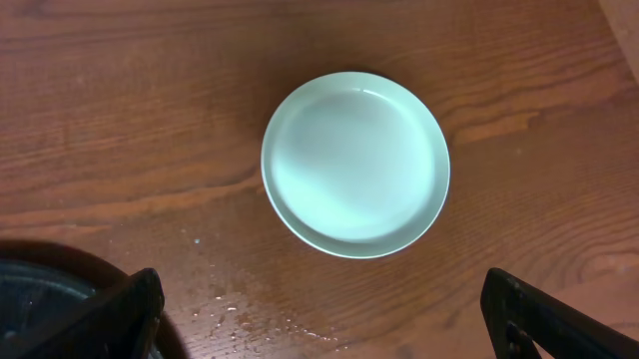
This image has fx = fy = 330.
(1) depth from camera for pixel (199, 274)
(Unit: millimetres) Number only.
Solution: 304
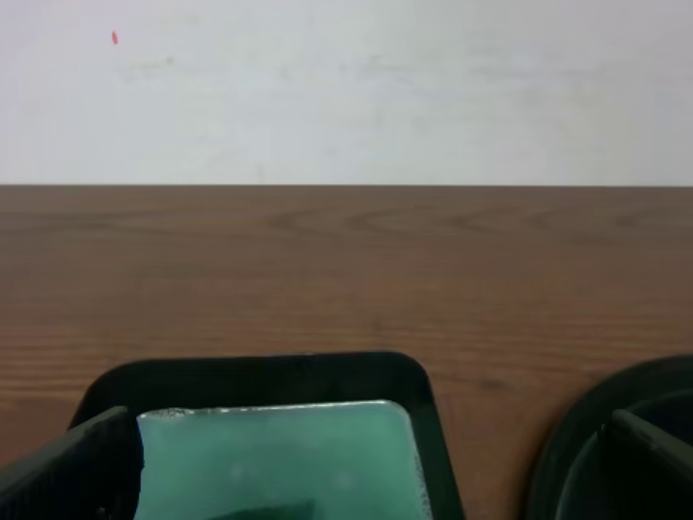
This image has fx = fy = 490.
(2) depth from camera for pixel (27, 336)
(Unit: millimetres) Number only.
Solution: 365
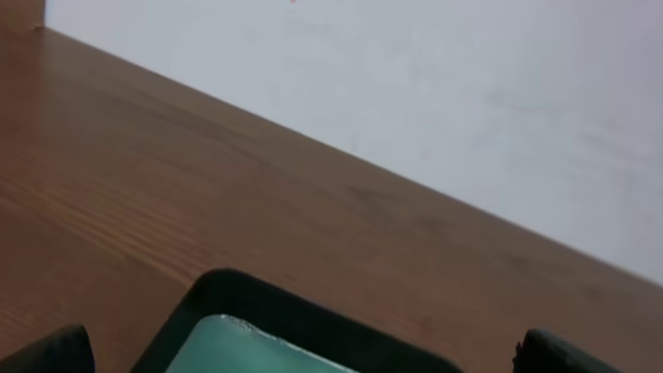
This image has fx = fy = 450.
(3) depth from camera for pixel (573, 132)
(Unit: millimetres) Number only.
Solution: 559
